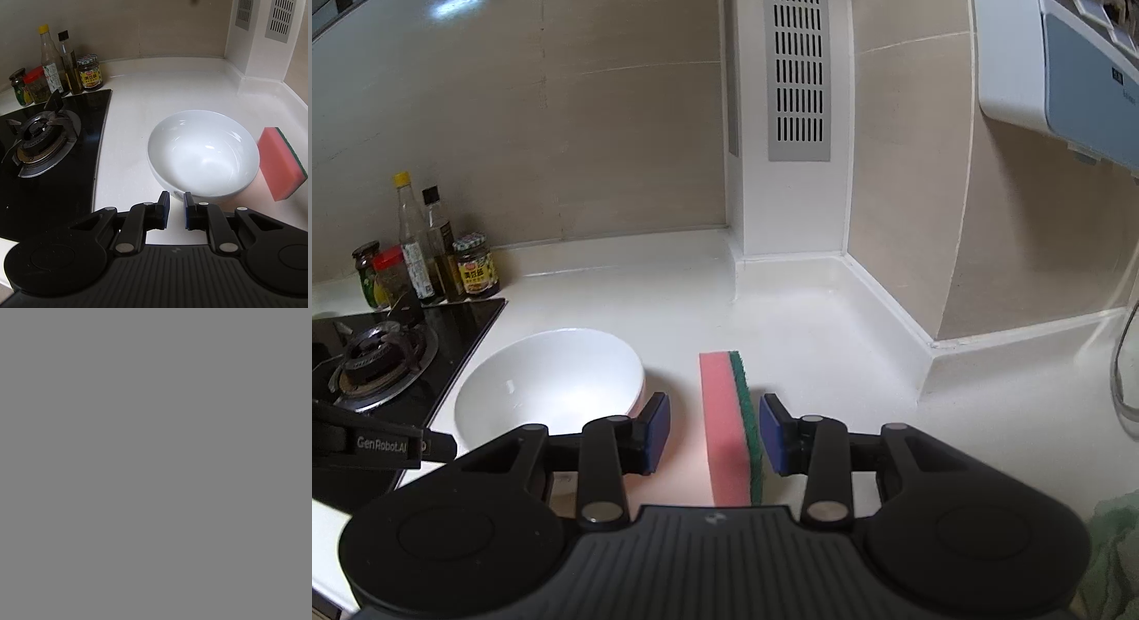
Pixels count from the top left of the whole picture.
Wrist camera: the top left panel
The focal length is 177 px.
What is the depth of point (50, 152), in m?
0.282
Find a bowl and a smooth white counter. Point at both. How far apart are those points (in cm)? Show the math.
Bowl: pixel (202, 155), depth ≈ 30.2 cm
Smooth white counter: pixel (177, 87), depth ≈ 46.4 cm
Difference in the image plane ≈ 19.1 cm
Depth difference = 46.4 - 30.2 = 16.2 cm
Straight-line distance = sqrt(difference in the image plane^2 + depth difference^2) = sqrt(19.1^2 + 16.2^2) = 25.0 cm
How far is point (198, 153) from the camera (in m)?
0.303
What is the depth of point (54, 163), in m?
0.275
